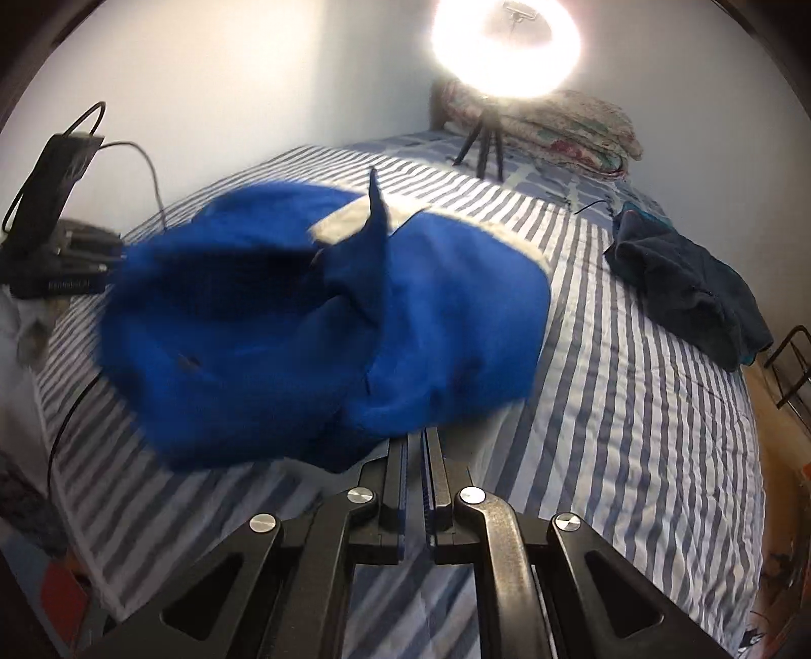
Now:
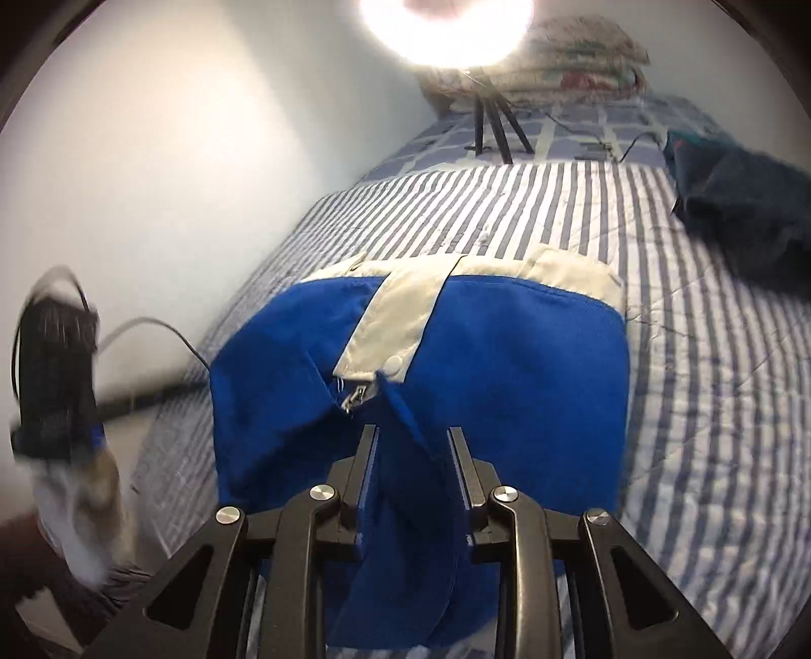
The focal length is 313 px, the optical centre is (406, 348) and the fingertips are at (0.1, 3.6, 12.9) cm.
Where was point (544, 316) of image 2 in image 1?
[494, 253]
